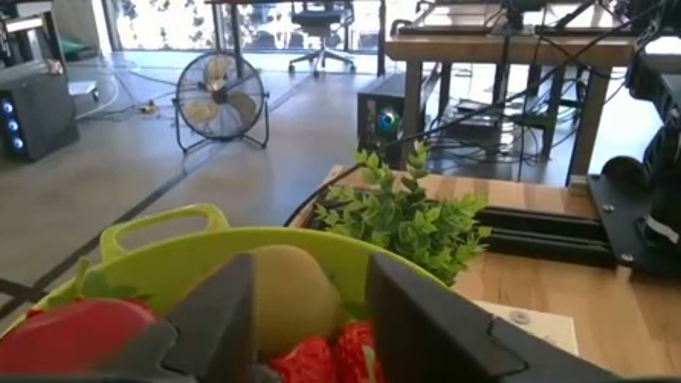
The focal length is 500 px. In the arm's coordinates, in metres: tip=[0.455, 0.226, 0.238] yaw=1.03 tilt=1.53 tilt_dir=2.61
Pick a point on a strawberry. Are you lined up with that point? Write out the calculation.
Strawberry: at (306, 366)
Where the gripper would land if it went straight down: (325, 376)
Error right in the image ≈ -0.005 m
Error up in the image ≈ 0.014 m
Image right, in the arm's axes = (cos(yaw), sin(yaw)) = (cos(1.03), sin(1.03)) = (0.515, 0.857)
Image up, in the arm's axes = (-sin(yaw), cos(yaw)) = (-0.857, 0.515)
Move = error right × image right + error up × image up = -0.005 × (0.515, 0.857) + 0.014 × (-0.857, 0.515) = (-0.015, 0.003) m
New position = tip + move = (0.455, 0.226) + (-0.015, 0.003) = (0.440, 0.229) m
Length of the move = √((-0.015)² + 0.003²) = 0.015 m
Lined up (within 0.02 m)? 0.015 < 0.02, so yes
